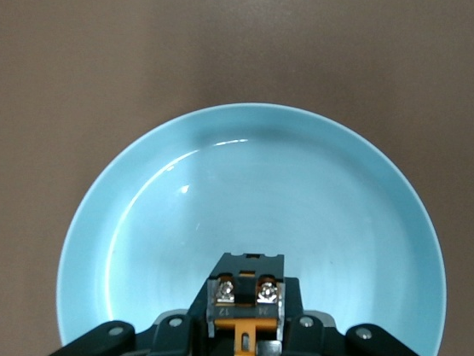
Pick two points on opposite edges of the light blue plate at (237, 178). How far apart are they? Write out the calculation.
Actual size ≈ 17.3 cm
Edge pixels: (73, 219), (436, 237)
Size in pixels = √((436 − 73)² + (237 − 219)²) = 363 px
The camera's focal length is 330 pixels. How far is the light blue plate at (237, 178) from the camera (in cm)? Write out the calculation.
Distance = focal length × actual size / size in pixels = 330 × 17.3 / 363 = 15.7 cm
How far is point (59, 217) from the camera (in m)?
0.18
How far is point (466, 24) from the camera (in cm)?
17.5
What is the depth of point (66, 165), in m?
0.18
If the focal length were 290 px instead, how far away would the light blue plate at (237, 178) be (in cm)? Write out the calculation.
Distance = focal length × actual size / size in pixels = 290 × 17.3 / 363 = 13.8 cm
